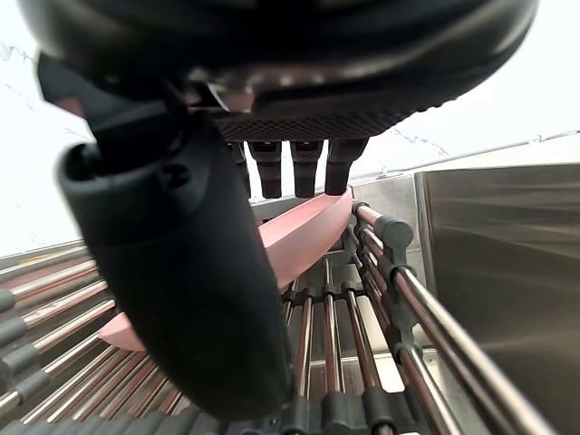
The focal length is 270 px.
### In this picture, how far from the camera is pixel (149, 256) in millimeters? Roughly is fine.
Roughly 50 mm

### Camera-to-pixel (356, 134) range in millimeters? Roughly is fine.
Roughly 79 mm

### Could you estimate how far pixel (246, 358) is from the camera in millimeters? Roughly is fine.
Roughly 64 mm

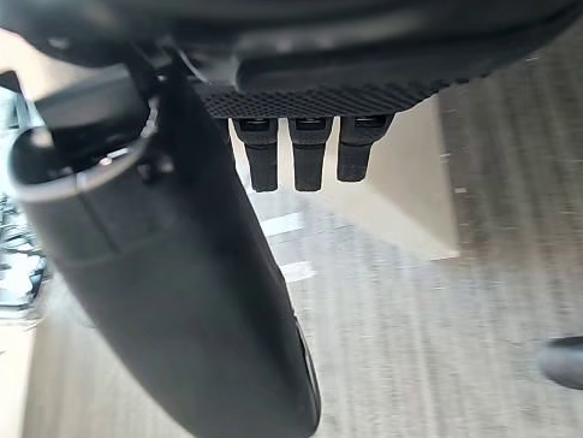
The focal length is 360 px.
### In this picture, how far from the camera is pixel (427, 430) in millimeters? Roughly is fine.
Roughly 625 mm

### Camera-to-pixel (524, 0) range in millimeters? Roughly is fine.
Roughly 48 mm

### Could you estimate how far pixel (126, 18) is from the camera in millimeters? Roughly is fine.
Roughly 46 mm

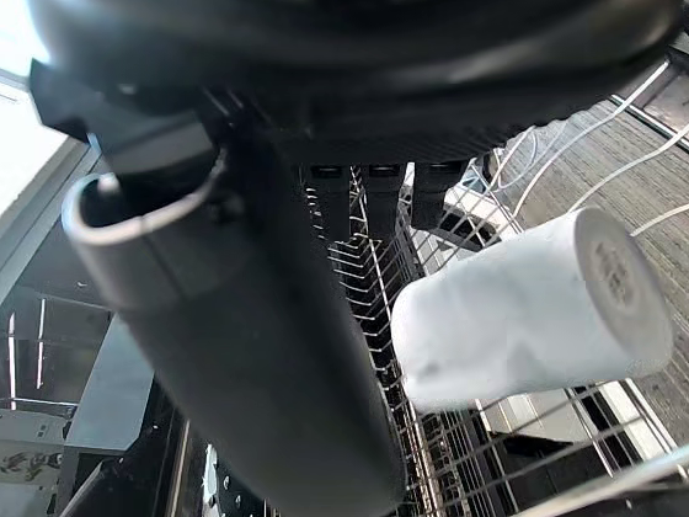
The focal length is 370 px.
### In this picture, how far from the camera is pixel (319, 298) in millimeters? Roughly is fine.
Roughly 62 mm

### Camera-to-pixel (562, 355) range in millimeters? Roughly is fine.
Roughly 126 mm

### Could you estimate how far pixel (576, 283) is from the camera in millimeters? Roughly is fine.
Roughly 119 mm

